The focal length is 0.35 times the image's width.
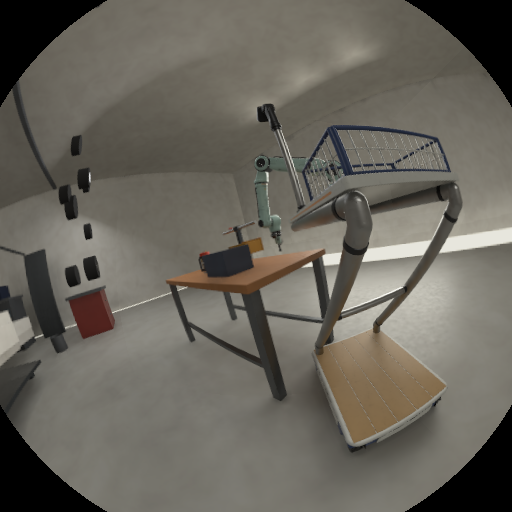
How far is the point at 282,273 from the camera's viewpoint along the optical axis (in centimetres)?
83.5

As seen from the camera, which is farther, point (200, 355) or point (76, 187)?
point (76, 187)

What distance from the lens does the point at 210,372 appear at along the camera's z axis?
116.8 centimetres

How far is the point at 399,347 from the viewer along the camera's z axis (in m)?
0.685

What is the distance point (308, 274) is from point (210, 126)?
4.428m

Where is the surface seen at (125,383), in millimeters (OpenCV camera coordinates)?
(-1158, 1132, 989)

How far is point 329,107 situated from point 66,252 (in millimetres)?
8639

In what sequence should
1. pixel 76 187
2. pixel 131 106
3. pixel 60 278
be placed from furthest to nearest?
1. pixel 76 187
2. pixel 60 278
3. pixel 131 106

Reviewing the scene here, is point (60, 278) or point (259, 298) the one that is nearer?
point (259, 298)

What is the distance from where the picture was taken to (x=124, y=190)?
4.431 m

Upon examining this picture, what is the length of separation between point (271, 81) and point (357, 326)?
450.1cm

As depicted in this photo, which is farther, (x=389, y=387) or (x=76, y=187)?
(x=76, y=187)

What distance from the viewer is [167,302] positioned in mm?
3950

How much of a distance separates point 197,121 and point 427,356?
542.9 centimetres

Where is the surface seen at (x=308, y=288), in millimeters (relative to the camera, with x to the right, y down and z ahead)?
(817, 506, 2666)

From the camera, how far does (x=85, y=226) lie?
7.491 ft

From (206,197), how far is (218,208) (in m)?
0.666

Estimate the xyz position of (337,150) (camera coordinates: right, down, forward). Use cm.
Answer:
(15.7, -20.4, 27.8)

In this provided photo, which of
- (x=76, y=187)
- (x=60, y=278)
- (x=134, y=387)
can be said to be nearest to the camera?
(x=134, y=387)

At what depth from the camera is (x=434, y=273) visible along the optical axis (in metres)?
1.479

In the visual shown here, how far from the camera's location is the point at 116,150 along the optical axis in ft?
10.055

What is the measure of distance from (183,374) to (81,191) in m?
6.103

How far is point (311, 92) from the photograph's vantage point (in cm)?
290.1
